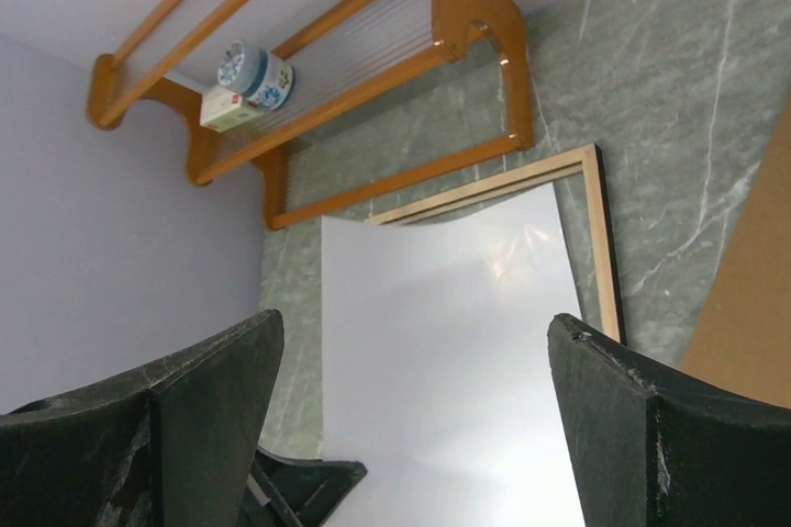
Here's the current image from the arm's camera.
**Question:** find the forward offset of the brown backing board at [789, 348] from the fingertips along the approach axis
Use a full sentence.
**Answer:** Only counting the approach direction, the brown backing board at [789, 348] is forward of the fingertip plane by 106 mm.

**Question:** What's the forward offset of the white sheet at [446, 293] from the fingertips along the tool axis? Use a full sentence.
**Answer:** Depth-wise, along the approach, the white sheet lies in front of the fingers by 265 mm.

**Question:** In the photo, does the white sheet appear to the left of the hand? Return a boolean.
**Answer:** false

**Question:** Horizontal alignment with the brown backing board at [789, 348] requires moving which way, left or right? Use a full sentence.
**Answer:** From the hand's current position, the brown backing board at [789, 348] is to the right.

